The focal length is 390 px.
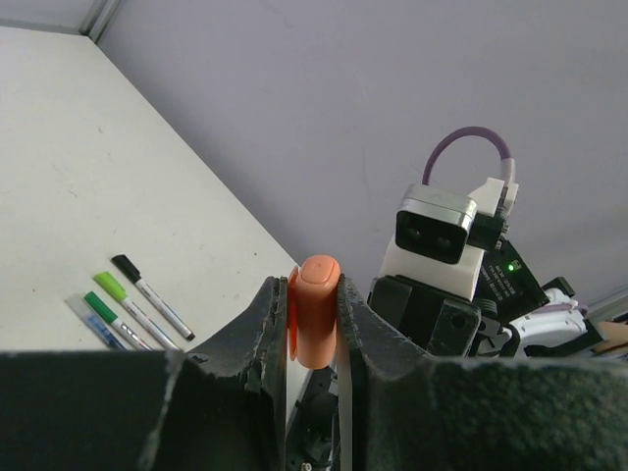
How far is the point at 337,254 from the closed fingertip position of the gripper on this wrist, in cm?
64.5

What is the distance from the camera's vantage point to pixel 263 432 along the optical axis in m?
0.071

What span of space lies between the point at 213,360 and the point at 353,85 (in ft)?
2.169

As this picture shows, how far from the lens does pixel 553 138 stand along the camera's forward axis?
58.8 cm

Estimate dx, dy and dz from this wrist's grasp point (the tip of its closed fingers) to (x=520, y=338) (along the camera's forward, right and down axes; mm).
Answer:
(255, 218, 87)

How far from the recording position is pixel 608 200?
0.597m

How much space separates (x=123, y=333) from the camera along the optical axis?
16.67 inches

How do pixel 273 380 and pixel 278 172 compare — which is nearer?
pixel 273 380

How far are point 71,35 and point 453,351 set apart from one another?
32.08 inches

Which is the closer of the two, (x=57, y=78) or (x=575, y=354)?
(x=575, y=354)

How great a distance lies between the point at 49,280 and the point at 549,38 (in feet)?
2.339

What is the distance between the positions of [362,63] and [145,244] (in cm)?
45.0

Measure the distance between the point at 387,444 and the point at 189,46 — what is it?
80.7 cm

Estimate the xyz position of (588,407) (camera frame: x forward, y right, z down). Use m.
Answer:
(0.031, 0.022, 0.014)

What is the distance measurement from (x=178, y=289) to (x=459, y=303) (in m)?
0.405

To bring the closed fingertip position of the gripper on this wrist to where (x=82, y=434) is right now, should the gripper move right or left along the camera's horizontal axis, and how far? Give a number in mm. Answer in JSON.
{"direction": "left", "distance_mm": 18}

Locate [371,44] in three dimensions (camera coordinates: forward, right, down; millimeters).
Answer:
(627, 93, -319)

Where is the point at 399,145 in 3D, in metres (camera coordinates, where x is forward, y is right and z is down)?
(0.672, 0.149, -0.164)

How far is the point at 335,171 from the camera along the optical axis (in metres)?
0.726

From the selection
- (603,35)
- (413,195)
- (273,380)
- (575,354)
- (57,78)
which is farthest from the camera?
(57,78)

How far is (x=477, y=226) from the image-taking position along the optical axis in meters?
0.225

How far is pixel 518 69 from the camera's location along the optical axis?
56.9 cm

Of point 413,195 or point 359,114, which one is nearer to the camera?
point 413,195

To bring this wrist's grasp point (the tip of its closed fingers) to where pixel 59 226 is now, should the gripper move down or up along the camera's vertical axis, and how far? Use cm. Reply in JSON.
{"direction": "up", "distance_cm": 3.4}

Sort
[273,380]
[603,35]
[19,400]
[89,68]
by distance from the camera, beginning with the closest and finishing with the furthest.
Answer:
[19,400], [273,380], [603,35], [89,68]

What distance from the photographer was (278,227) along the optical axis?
80.3 centimetres

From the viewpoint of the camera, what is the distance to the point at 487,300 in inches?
11.25
